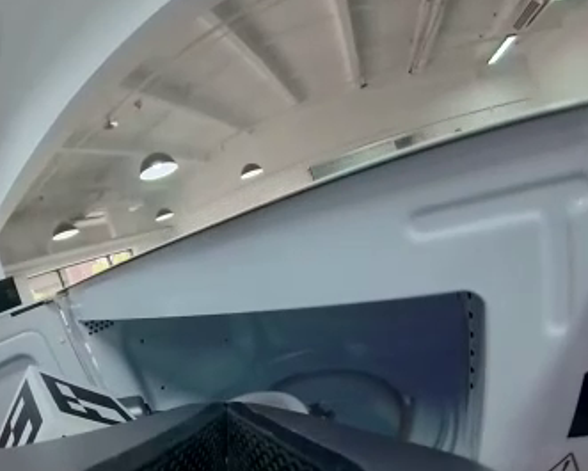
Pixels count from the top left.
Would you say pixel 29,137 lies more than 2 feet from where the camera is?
Yes.

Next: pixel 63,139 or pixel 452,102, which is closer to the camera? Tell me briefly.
Pixel 63,139 sits closer.

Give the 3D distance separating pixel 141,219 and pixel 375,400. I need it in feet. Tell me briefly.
Roughly 21.6 feet.

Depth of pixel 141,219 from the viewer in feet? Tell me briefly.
Looks like 18.7 feet.

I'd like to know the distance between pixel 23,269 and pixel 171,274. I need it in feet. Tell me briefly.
roughly 20.4 feet

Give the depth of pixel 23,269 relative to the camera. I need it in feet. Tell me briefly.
Somewhere near 11.7 feet.

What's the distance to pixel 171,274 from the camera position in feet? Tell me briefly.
0.3 feet.

